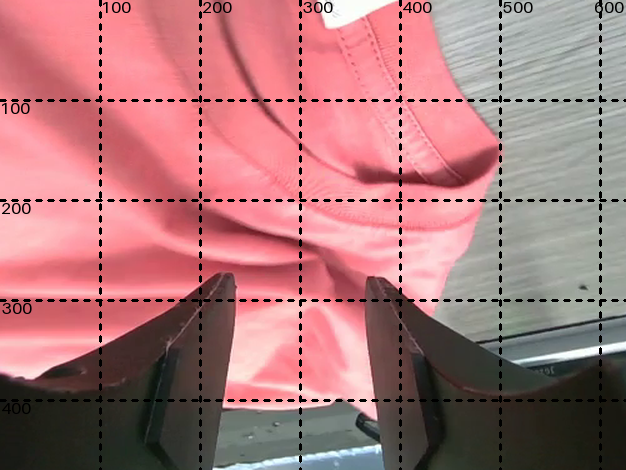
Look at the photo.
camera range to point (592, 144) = 0.192 meters
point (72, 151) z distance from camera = 0.181 meters
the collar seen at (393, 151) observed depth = 0.186 meters
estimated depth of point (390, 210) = 0.200 meters
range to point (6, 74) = 0.160 meters
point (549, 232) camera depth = 0.232 meters
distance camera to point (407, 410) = 0.089 meters
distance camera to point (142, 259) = 0.226 meters
